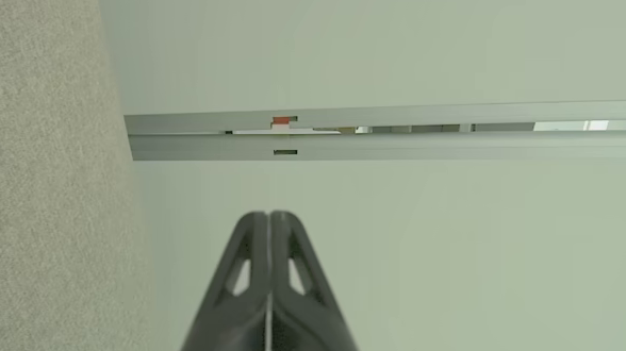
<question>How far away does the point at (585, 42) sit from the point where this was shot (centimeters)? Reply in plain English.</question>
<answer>In this image, the depth of the point at (585, 42) is roughly 70.2 cm.</answer>
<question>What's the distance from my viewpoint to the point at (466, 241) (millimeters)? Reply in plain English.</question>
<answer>The point at (466, 241) lies at roughly 854 mm from the camera.</answer>
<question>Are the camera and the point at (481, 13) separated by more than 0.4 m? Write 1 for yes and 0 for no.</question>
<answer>1</answer>
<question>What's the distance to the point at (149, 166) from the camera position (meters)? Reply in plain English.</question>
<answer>The point at (149, 166) is at a depth of 0.760 m.</answer>
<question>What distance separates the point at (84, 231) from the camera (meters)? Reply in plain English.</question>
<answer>The point at (84, 231) lies at roughly 0.328 m from the camera.</answer>
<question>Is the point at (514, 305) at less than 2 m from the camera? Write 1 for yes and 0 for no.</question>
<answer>1</answer>
